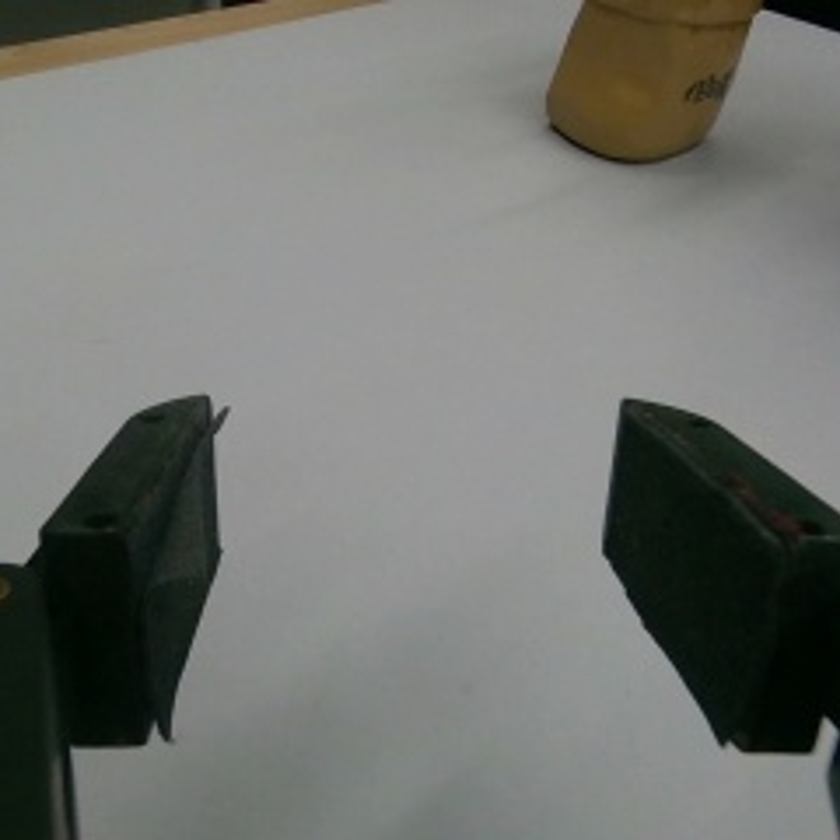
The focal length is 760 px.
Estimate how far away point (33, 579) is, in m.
0.071
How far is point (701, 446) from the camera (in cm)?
8.6
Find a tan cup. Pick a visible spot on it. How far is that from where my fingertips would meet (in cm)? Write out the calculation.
Where the fingertips would meet: at (404, 471), depth ≈ 11.4 cm
Tan cup: at (652, 57), depth ≈ 31.8 cm
Ahead = object depth - fingertip depth = 31.8 - 11.4 = 20.4 cm
Right of the fingertips ≈ 12.2 cm
Down from the fingertips ≈ -16.0 cm
Total distance = √(ahead² + right² + down²) = √(20.4² + 12.2² + (-16.0)²) = 28.7 cm
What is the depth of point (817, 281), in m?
0.292
